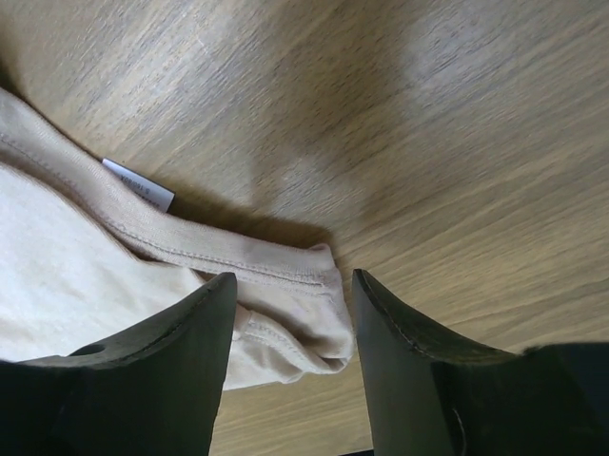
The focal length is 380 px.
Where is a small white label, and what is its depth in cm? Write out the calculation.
Pixel: (137, 185)
Edges: (104, 160), (169, 203)
Span in the image = √((169 - 104)² + (203 - 160)²) = 78 px
Actual span ≈ 3.0 cm
Depth = focal length · actual span / span in the image = 380 · 3.0 / 78 = 14.6 cm
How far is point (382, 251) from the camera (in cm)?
16.9
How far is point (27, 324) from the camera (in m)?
0.220
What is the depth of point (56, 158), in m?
0.147
